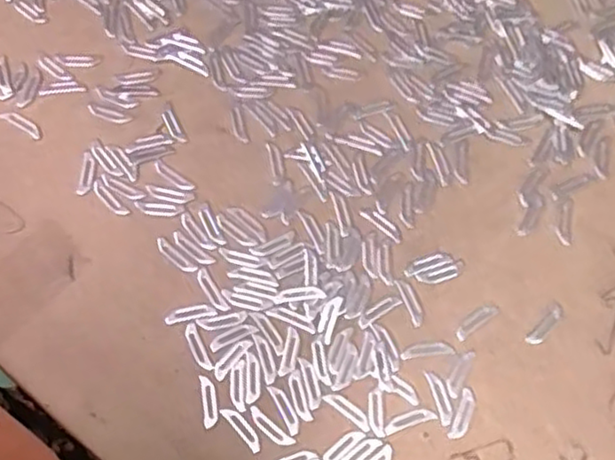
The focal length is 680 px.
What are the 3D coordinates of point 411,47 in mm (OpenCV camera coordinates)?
(77, -141, 580)

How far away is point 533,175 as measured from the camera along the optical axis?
54.7cm

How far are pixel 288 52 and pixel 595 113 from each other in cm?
23.5

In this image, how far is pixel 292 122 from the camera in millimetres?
537

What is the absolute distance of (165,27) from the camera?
0.550 metres

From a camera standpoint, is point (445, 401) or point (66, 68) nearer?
point (445, 401)

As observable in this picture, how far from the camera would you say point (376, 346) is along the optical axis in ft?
1.546

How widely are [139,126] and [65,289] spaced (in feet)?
0.457

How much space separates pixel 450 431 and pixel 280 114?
261mm

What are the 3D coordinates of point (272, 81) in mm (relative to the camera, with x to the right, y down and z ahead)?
(-29, -113, 547)

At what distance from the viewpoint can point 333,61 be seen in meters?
0.564

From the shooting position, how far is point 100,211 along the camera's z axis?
0.482 m

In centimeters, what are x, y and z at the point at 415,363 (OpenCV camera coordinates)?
(7.1, 9.1, 47.1)

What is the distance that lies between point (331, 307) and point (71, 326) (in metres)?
0.180

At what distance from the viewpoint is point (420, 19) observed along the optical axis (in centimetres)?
59.0

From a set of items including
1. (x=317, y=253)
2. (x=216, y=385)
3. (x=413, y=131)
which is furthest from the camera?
(x=413, y=131)

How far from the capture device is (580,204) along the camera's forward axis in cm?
54.6

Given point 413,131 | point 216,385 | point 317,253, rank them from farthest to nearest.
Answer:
1. point 413,131
2. point 317,253
3. point 216,385

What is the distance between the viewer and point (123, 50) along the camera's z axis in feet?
1.776

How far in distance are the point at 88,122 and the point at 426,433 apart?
0.331m

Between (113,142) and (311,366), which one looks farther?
(113,142)

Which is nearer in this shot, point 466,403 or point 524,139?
point 466,403

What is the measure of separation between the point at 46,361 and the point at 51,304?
0.040 metres
